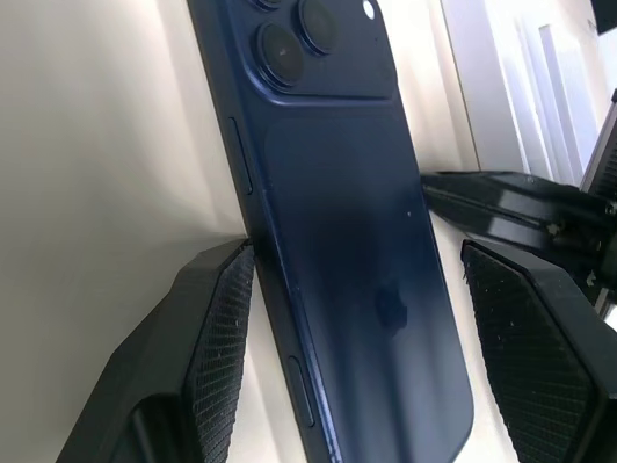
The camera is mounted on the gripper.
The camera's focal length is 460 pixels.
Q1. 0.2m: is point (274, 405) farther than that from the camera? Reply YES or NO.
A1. NO

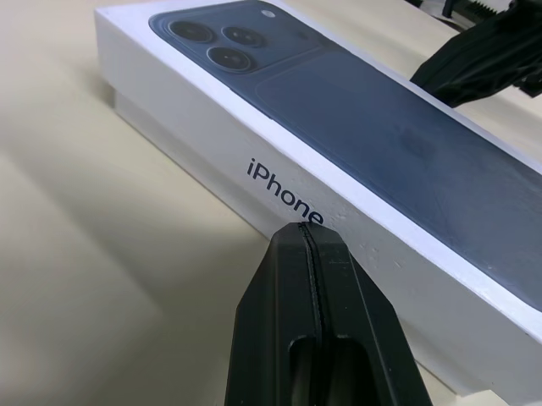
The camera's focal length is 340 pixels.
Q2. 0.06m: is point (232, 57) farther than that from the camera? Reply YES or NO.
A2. YES

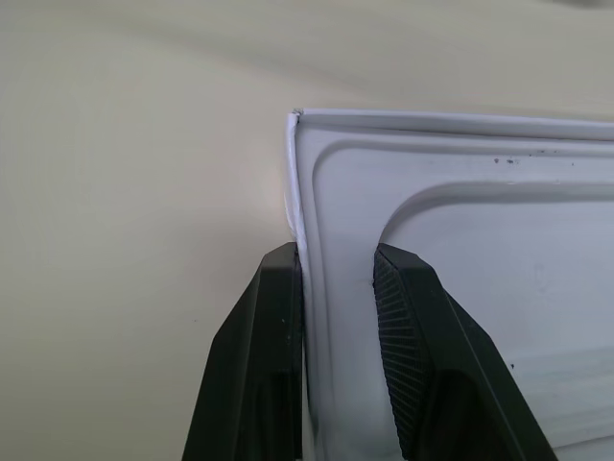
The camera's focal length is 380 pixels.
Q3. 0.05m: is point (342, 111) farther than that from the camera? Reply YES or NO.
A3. YES

